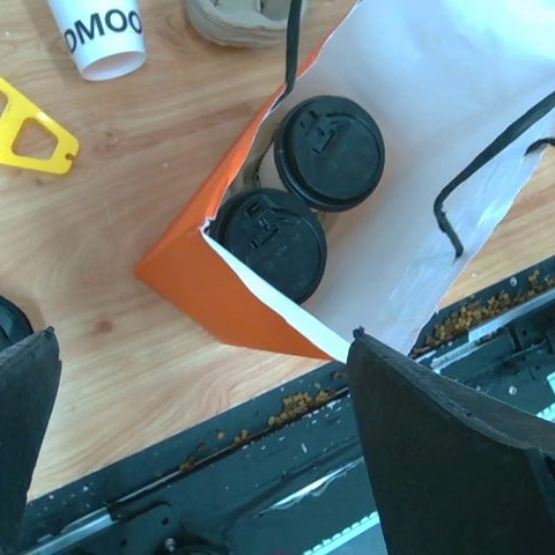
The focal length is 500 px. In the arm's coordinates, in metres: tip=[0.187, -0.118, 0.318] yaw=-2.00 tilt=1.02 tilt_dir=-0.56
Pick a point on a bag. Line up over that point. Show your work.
Bag: at (459, 68)
Spot straight below the gripper: (128, 339)
Gap right in the picture ≈ 0.188 m
Gap up in the picture ≈ 0.175 m
Picture right, in the arm's axes = (cos(yaw), sin(yaw)) = (cos(-2.00), sin(-2.00)) = (-0.416, -0.909)
Picture up, in the arm's axes = (-sin(yaw), cos(yaw)) = (0.909, -0.416)
Move = gap right × picture right + gap up × picture up = 0.188 × (-0.416, -0.909) + 0.175 × (0.909, -0.416) = (0.081, -0.244) m
Target = tip + move = (0.187, -0.118) + (0.081, -0.244) = (0.268, -0.362) m
Length of the move = √(0.081² + (-0.244)²) = 0.257 m
Lined up before moving (within 0.02 m)? 0.257 ≥ 0.02, so no
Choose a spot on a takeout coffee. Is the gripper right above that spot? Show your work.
Takeout coffee: at (323, 158)
Spot straight below the gripper: (128, 339)
Gap right in the picture ≈ 0.130 m
Gap up in the picture ≈ 0.136 m
Picture right, in the arm's axes = (cos(yaw), sin(yaw)) = (cos(-2.00), sin(-2.00)) = (-0.416, -0.909)
Picture up, in the arm's axes = (-sin(yaw), cos(yaw)) = (0.909, -0.416)
Move = gap right × picture right + gap up × picture up = 0.130 × (-0.416, -0.909) + 0.136 × (0.909, -0.416) = (0.070, -0.175) m
Target = tip + move = (0.187, -0.118) + (0.070, -0.175) = (0.257, -0.293) m
Length of the move = √(0.070² + (-0.175)²) = 0.188 m
Lined up (within 0.02 m)? 0.188 ≥ 0.02, so no
